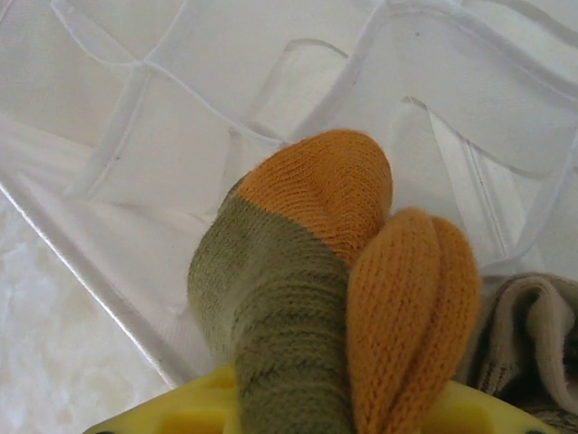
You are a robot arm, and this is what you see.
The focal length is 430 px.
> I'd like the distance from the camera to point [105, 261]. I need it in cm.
15.6
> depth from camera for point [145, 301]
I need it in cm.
14.6
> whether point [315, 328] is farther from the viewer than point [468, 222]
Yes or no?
No.
